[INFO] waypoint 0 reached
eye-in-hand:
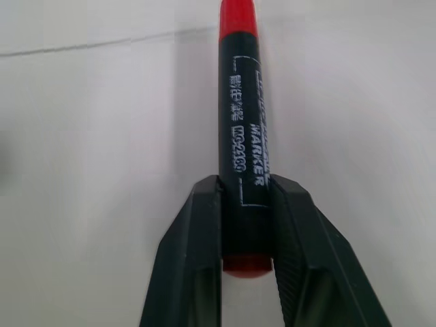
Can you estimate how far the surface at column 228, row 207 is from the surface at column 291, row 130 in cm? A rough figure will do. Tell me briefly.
I'd say 5cm.
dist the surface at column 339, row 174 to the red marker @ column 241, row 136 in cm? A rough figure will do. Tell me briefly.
I get 5cm.
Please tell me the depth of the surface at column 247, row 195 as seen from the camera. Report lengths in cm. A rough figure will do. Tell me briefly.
8cm or so.
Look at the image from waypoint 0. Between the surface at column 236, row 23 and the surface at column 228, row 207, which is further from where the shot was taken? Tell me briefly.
I think the surface at column 236, row 23.
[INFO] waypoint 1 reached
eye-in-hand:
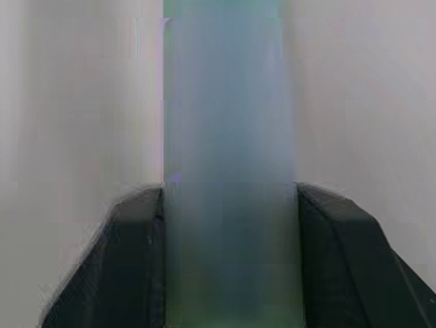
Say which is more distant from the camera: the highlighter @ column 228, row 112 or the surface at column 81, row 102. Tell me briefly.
The surface at column 81, row 102 is farther.
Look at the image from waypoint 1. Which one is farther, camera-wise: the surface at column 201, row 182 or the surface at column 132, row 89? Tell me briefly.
It would be the surface at column 132, row 89.
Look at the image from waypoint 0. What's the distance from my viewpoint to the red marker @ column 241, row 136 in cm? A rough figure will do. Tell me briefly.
The depth is 9cm.
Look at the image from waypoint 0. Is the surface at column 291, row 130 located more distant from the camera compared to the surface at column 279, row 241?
Yes.
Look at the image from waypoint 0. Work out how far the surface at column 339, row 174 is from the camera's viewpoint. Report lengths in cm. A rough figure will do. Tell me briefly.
11cm, roughly.
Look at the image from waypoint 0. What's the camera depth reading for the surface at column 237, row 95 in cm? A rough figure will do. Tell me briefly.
The camera is 10cm from the surface at column 237, row 95.
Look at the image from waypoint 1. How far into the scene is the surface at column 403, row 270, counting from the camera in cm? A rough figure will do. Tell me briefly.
Close to 7cm.
